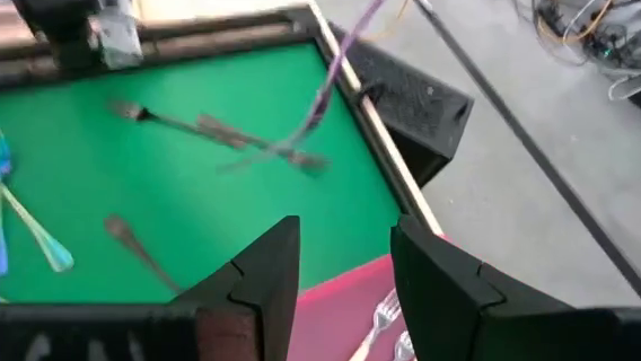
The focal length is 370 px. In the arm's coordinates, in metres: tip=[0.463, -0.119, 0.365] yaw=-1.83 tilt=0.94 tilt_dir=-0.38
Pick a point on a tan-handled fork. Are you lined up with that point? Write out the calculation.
Tan-handled fork: at (387, 310)
Spot straight below the gripper: (268, 357)
Error right in the image ≈ 0.142 m
Error up in the image ≈ 0.053 m
Image right, in the arm's axes = (cos(yaw), sin(yaw)) = (cos(-1.83), sin(-1.83)) = (-0.256, -0.967)
Image up, in the arm's axes = (-sin(yaw), cos(yaw)) = (0.967, -0.256)
Move = error right × image right + error up × image up = 0.142 × (-0.256, -0.967) + 0.053 × (0.967, -0.256) = (0.015, -0.151) m
Goal = tip + move = (0.463, -0.119) + (0.015, -0.151) = (0.478, -0.270) m
Length of the move = √(0.015² + (-0.151)²) = 0.152 m
Lined up (within 0.02 m)? 0.152 ≥ 0.02, so no
